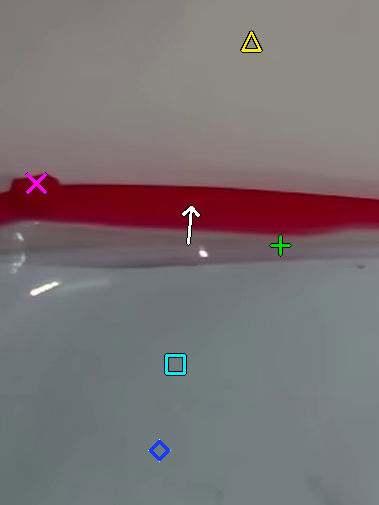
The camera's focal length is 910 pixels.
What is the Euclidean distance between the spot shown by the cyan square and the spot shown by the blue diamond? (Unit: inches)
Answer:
1.0
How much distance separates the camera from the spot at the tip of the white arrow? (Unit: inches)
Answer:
9.8
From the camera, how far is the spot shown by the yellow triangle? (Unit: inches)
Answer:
9.7
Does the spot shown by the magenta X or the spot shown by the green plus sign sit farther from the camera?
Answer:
spot shown by the green plus sign
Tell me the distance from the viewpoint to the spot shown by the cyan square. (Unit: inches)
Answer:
10.2
